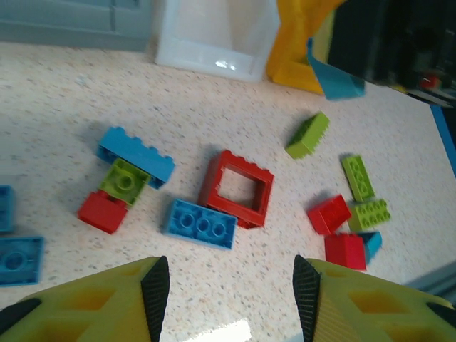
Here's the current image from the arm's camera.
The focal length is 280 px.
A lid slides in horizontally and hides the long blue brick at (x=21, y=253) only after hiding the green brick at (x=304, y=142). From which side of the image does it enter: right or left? Right
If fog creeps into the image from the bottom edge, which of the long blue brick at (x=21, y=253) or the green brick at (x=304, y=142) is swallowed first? The long blue brick
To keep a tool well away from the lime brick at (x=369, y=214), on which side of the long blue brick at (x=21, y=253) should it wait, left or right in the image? Left
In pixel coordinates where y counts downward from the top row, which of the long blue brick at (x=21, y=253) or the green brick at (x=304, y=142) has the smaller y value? The green brick
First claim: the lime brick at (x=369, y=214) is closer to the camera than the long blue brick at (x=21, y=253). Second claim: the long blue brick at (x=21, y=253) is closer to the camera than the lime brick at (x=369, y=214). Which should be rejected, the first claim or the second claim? The first claim
